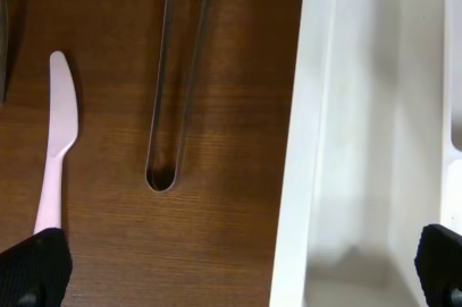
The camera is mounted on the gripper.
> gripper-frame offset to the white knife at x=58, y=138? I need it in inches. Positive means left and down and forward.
+5.5, +2.5, +6.5
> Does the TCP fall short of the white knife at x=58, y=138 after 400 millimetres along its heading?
No.
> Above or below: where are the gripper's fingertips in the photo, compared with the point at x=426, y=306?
Above.
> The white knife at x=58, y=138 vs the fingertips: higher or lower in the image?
Higher.
